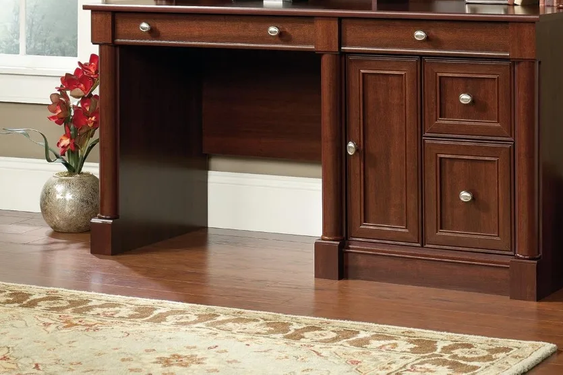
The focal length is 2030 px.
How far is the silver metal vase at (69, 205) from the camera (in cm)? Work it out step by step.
Endpoints: (67, 171), (67, 233)
True span ≈ 22.5 cm
Apparent span = 233 - 171 = 62 px
Distance from the camera = focal length · true span / apparent span = 2030 · 22.5 / 62 = 736.7 cm
